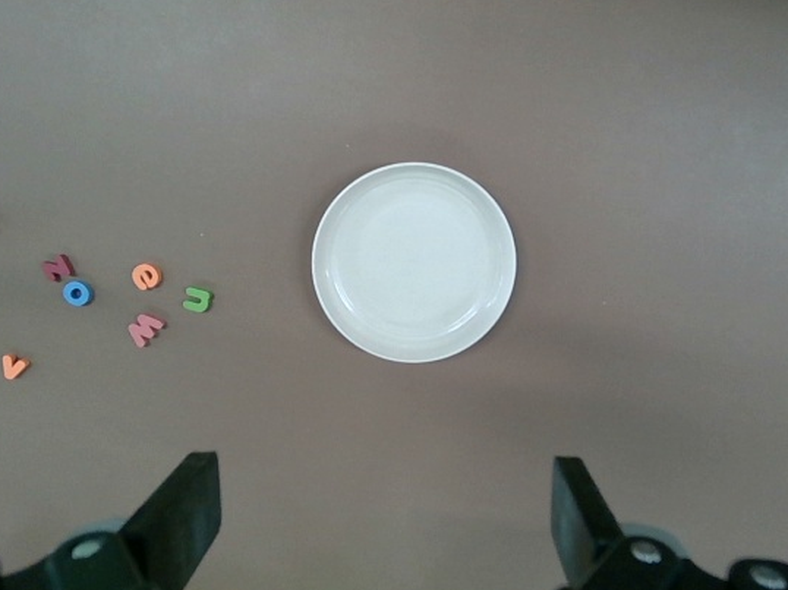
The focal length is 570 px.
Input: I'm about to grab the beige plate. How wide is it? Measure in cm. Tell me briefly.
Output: The physical width of the beige plate comes out to 20.1 centimetres.
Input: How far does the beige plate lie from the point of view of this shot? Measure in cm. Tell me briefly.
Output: The depth of the beige plate is 57.0 centimetres.
